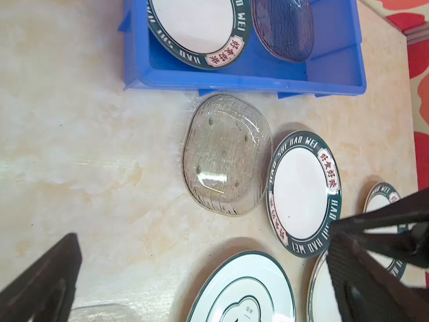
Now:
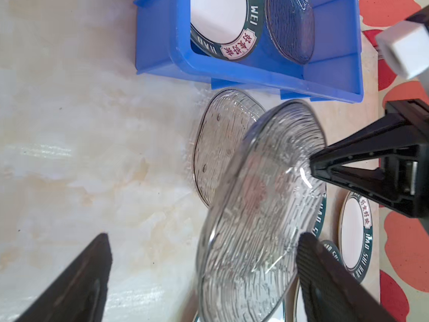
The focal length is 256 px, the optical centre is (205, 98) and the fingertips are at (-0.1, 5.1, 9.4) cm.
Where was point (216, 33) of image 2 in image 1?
[201, 44]
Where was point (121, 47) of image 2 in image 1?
[111, 69]
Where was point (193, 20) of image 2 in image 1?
[175, 36]
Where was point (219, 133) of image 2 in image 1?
[212, 136]
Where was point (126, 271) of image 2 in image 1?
[125, 263]
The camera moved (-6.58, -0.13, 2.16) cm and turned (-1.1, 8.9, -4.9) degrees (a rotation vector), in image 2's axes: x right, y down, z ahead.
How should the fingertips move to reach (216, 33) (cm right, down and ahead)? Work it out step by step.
Match in image 1: (201, 44)
Lens distortion: small
Corrected for the turn = (201, 44) rotated by (1.1, -8.9, 4.9) degrees = (166, 36)
Disparity in x = 166 - 216 = -50 px
Pixels from centre = 166 - 205 = -39 px
Depth = (focal length · move right - pixels from centre · move ahead) / disparity = (256 · (-6.58) - (-39) · 2.16) / (-50) = (-1684.48 - (-84.24)) / (-50) = -1600.24 / (-50) = 32.0 cm
Right of the camera ≈ 1.4 cm
Down from the camera ≈ -7.6 cm
Offset = (right, down, depth) - fingertips = (1.4, -7.6, 32.0) - (-0.1, 5.1, 9.4) = (1.5, -12.7, 22.6) cm
Between the fingers? no
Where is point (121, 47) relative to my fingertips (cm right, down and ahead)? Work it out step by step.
Match in image 1: (111, 69)
Lens distortion: small
Corrected for the turn = (111, 69) rotated by (1.1, -8.9, 4.9) degrees = (66, 51)
Disparity in x = 66 - 121 = -55 px
Pixels from centre = 66 - 205 = -139 px
Depth = (focal length · move right - pixels from centre · move ahead) / disparity = (256 · (-6.58) - (-139) · 2.16) / (-55) = (-1684.48 - (-300.24)) / (-55) = -1384.24 / (-55) = 25.2 cm
Right of the camera ≈ -8.3 cm
Down from the camera ≈ -4.7 cm
Offset = (right, down, depth) - fingertips = (-8.3, -4.7, 25.2) - (-0.1, 5.1, 9.4) = (-8.2, -9.8, 15.8) cm
Between the fingers? no
